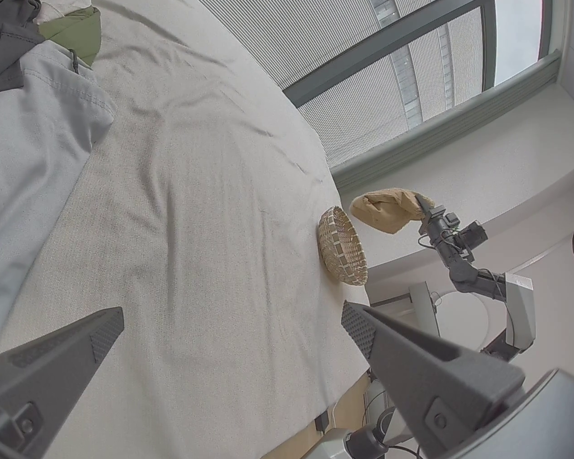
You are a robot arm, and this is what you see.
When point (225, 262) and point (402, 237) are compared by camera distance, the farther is point (402, 237).
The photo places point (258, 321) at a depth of 377 millimetres.
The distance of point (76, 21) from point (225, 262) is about 424 millimetres.
